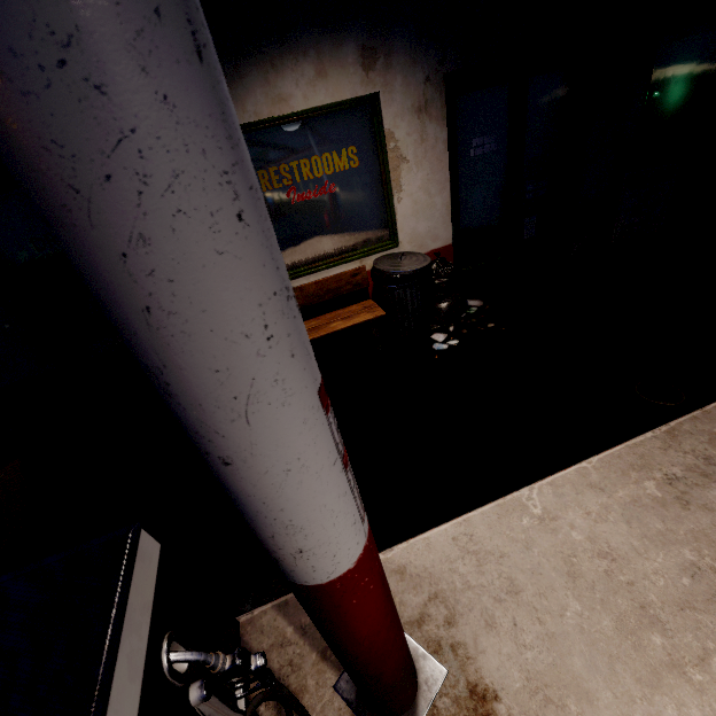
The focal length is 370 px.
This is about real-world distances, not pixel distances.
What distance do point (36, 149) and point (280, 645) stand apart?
2433 mm

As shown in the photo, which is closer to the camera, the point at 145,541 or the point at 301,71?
the point at 145,541

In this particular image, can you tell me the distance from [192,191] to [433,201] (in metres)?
4.48

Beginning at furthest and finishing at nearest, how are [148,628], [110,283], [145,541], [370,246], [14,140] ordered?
1. [370,246]
2. [145,541]
3. [148,628]
4. [110,283]
5. [14,140]

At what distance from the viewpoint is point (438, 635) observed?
1.91 m

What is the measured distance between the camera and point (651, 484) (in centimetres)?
233

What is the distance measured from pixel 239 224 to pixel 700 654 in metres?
2.58

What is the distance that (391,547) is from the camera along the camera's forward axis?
235 cm

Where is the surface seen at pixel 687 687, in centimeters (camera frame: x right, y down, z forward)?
(144, 144, 158)

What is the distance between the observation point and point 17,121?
0.36 m

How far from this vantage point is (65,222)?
1.36 feet

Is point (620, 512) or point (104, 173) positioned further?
point (620, 512)

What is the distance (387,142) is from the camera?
3943 mm

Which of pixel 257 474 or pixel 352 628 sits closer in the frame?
pixel 257 474

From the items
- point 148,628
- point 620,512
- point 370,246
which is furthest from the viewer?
point 370,246

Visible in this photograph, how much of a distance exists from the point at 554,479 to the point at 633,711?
117 centimetres

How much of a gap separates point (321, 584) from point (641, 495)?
2.34 metres

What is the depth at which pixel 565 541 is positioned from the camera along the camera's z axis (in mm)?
2158

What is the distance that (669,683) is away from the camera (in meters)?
1.61

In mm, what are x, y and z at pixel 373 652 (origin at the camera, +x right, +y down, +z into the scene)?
(51, 977, 1214)

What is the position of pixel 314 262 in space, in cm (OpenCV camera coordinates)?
(-52, -115, 440)

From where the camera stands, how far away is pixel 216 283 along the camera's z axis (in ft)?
1.56

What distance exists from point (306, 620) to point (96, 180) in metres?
2.40
